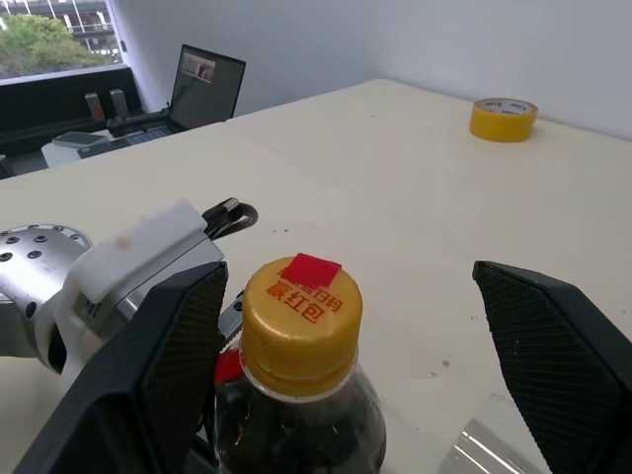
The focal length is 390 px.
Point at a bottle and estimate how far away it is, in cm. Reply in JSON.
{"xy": [299, 412], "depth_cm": 9.3}
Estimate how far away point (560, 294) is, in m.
0.07
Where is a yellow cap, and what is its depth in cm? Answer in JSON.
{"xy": [301, 330], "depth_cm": 8.3}
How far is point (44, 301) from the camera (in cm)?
16.8
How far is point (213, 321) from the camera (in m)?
0.09
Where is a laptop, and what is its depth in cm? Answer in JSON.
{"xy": [209, 78], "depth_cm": 87.9}
